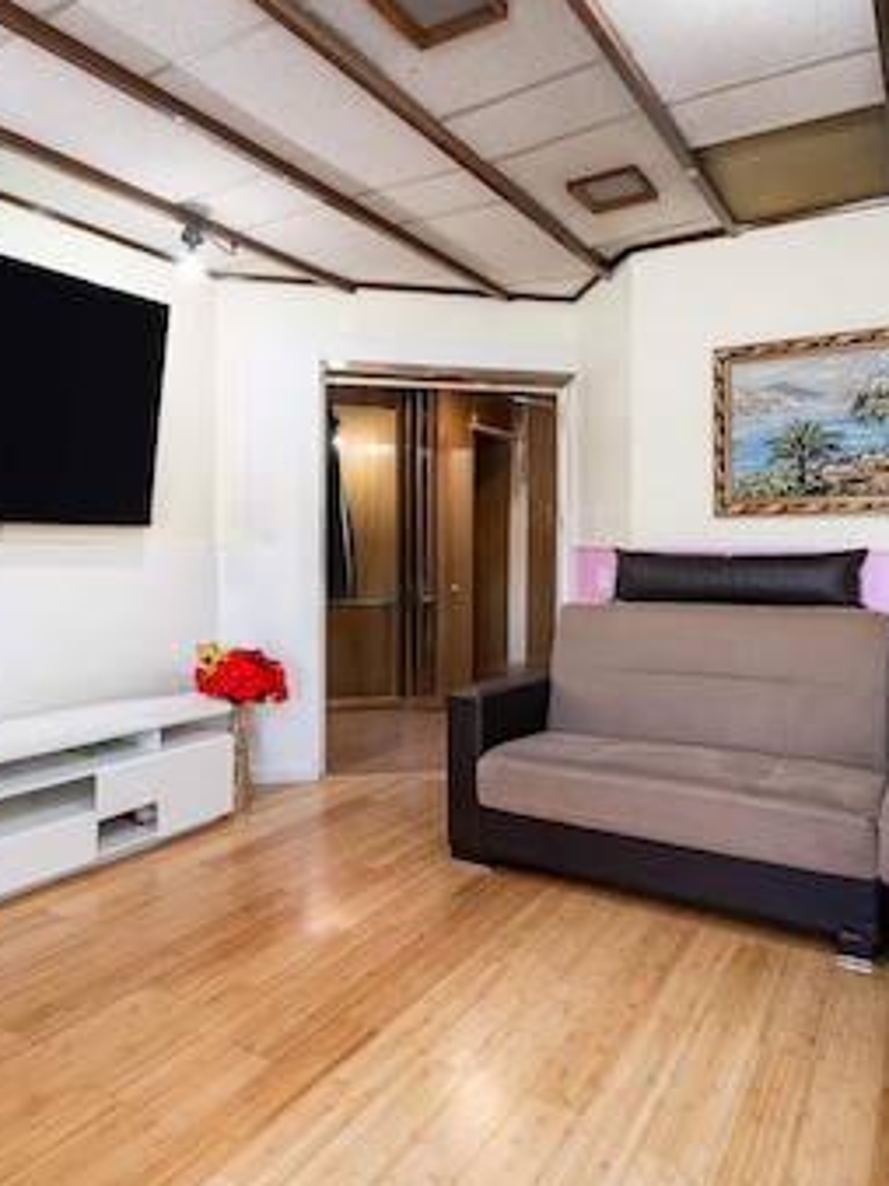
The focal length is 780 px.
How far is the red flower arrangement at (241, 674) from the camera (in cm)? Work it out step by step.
Edge pixels: (192, 670), (288, 679)
Physical size ~ 40.8 cm
Size in the image = sqrt((288 - 192)**2 + (679 - 670)**2) = 96 px
Distance = focal length * physical size / size in the image = 780 * 40.8 / 96 = 331.5 cm
